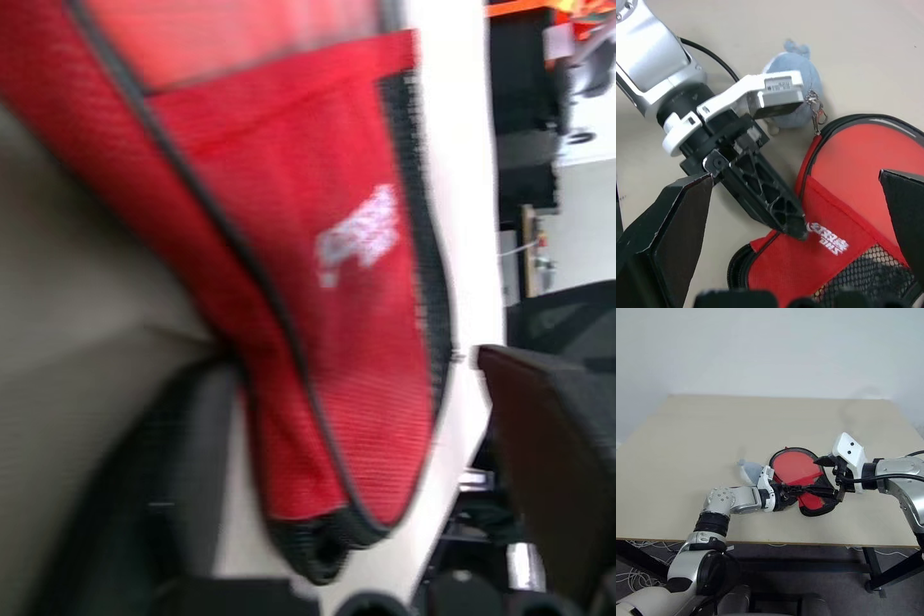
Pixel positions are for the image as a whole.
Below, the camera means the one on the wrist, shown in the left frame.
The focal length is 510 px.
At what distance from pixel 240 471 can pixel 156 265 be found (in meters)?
0.047

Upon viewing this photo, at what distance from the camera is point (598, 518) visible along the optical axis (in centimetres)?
6.9

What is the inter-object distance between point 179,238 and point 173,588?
0.047 m

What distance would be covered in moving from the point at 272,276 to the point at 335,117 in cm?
4.0

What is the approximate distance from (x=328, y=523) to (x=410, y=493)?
3.7cm

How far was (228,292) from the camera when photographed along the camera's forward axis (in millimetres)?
86

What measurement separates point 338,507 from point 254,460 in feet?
0.072

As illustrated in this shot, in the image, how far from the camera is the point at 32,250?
66 mm

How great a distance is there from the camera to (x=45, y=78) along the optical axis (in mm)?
61

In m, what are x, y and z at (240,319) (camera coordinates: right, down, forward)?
(-0.012, 0.002, 0.090)

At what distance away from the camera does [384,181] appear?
12.2cm

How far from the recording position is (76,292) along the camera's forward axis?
71mm

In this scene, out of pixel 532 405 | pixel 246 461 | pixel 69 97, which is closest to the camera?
pixel 69 97

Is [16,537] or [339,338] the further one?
[339,338]

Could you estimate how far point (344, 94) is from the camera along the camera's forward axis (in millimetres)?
109

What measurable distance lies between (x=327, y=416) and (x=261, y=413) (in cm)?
1.4

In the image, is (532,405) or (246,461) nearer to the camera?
(532,405)

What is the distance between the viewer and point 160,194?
7.2 centimetres

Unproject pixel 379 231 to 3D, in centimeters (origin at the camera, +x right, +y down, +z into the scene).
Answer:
(1.7, -1.8, 12.0)

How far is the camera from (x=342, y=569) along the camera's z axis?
12.3 centimetres

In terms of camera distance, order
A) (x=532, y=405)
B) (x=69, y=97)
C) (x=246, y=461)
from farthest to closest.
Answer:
(x=246, y=461) → (x=532, y=405) → (x=69, y=97)

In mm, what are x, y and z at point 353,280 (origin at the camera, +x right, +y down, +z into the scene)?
(10, -6, 111)
